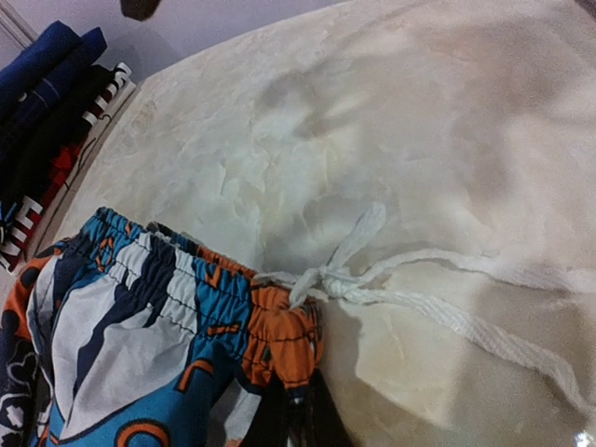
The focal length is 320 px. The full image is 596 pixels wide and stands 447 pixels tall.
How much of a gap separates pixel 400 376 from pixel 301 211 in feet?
0.262

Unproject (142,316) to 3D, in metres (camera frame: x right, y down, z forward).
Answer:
(-0.057, 0.036, 0.106)

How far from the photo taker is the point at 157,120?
26.0cm

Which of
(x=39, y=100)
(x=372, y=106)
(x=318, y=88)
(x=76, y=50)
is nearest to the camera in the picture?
(x=372, y=106)

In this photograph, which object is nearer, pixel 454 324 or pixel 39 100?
pixel 454 324

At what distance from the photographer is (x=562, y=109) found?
0.350 feet

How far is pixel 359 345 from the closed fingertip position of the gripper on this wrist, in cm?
2.5

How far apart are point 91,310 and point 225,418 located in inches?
2.82

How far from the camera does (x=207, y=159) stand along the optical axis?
0.192 m

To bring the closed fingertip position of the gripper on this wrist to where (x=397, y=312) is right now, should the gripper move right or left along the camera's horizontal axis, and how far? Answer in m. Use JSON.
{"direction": "right", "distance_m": 0.034}

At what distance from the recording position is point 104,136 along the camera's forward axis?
1.027 feet

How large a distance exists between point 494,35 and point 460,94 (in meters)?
0.067

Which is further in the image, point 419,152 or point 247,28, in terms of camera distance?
point 247,28

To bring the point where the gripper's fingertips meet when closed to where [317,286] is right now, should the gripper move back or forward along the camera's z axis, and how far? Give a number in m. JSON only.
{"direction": "forward", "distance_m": 0.023}

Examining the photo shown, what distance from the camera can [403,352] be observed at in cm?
9.3

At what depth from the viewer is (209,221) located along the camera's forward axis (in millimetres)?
162

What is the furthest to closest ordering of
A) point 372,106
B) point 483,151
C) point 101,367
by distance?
point 372,106, point 483,151, point 101,367

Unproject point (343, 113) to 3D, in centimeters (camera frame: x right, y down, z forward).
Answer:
(2.5, -5.7, 16.2)

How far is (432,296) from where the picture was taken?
0.323 feet

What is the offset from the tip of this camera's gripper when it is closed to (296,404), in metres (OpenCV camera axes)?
(0.000, -0.004, -0.019)

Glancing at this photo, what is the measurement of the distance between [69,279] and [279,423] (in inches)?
4.84

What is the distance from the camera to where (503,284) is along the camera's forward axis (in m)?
0.089

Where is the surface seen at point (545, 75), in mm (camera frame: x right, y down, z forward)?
(131, -75, 119)

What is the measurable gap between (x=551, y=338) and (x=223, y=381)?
110 mm

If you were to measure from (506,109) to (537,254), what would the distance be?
0.073m

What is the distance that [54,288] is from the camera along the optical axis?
12.2cm

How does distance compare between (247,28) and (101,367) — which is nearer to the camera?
(101,367)
